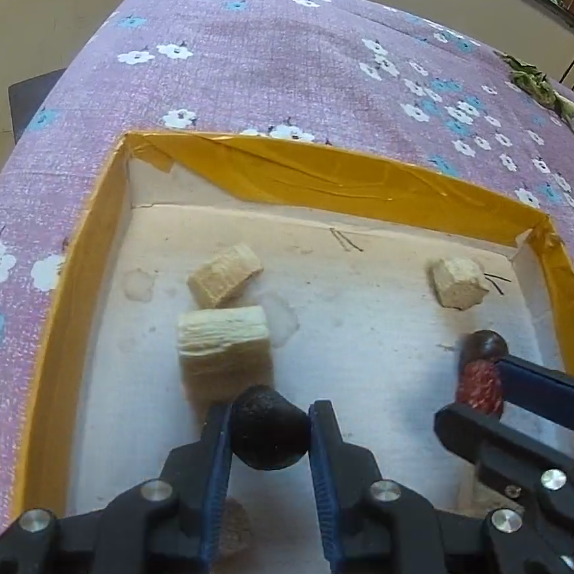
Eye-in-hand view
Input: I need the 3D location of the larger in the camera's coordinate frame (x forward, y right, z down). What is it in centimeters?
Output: 12.6, -1.3, 1.5
